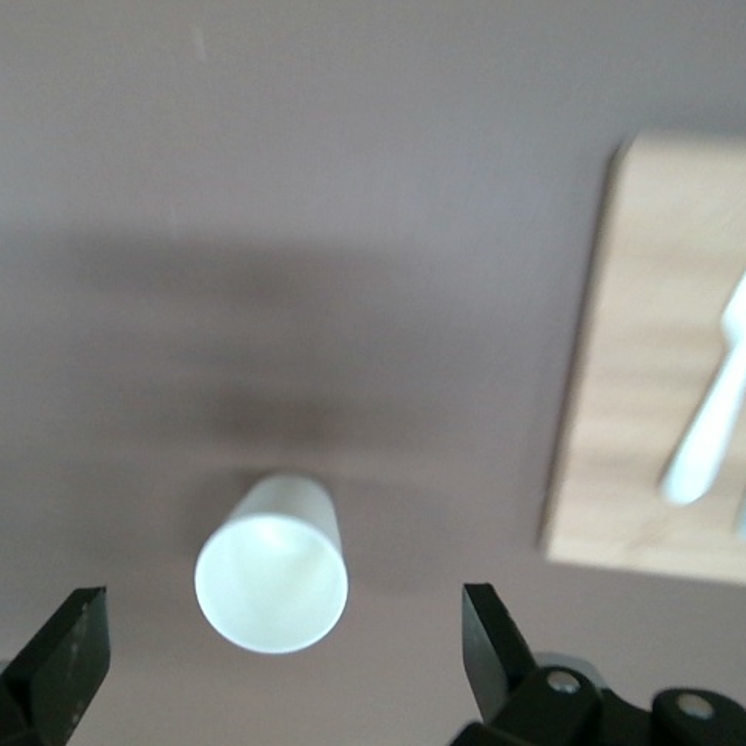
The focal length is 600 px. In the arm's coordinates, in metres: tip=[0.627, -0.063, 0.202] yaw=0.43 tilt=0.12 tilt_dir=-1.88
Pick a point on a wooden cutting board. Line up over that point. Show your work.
Wooden cutting board: at (692, 205)
Spot straight below the gripper: (330, 411)
Error right in the image: about 0.187 m
Error up in the image: about 0.112 m
Image right, in the arm's axes = (cos(yaw), sin(yaw)) = (cos(0.43), sin(0.43)) = (0.909, 0.417)
Image up, in the arm's axes = (-sin(yaw), cos(yaw)) = (-0.417, 0.909)
Move = error right * image right + error up * image up = 0.187 * (0.909, 0.417) + 0.112 * (-0.417, 0.909) = (0.123, 0.180) m
Target = tip + move = (0.627, -0.063) + (0.123, 0.180) = (0.750, 0.117) m
Distance to move = sqrt(0.123^2 + 0.180^2) = 0.218 m
Lined up to begin with (within 0.02 m)? 0.218 >= 0.02, so no
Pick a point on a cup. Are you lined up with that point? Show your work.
Cup: at (271, 582)
Spot straight below the gripper: (330, 411)
Error right in the image: about -0.030 m
Error up in the image: about -0.086 m
Image right, in the arm's axes = (cos(yaw), sin(yaw)) = (cos(0.43), sin(0.43)) = (0.909, 0.417)
Image up, in the arm's axes = (-sin(yaw), cos(yaw)) = (-0.417, 0.909)
Move = error right * image right + error up * image up = -0.030 * (0.909, 0.417) + (-0.086) * (-0.417, 0.909) = (0.009, -0.091) m
Target = tip + move = (0.627, -0.063) + (0.009, -0.091) = (0.636, -0.154) m
Distance to move = sqrt(0.009^2 + (-0.091)^2) = 0.091 m
Lined up (within 0.02 m)? 0.091 >= 0.02, so no
